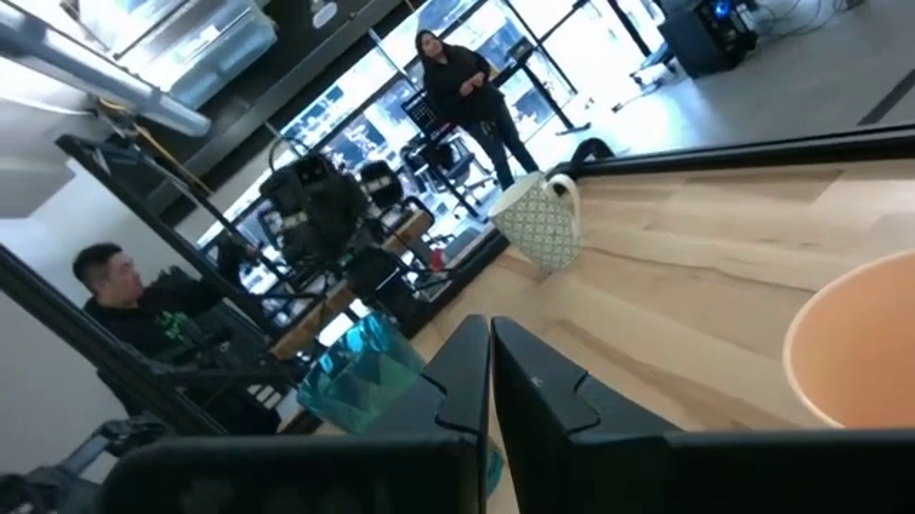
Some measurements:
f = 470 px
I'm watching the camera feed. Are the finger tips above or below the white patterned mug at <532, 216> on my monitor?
below
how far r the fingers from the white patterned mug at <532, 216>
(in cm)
44.9 centimeters
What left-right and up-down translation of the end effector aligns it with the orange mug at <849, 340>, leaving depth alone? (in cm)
13.5 centimeters right / 3.4 centimeters down
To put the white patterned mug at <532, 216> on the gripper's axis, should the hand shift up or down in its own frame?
down
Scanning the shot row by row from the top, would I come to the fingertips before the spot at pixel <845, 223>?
no
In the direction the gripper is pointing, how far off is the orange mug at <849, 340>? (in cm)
5.4 centimeters
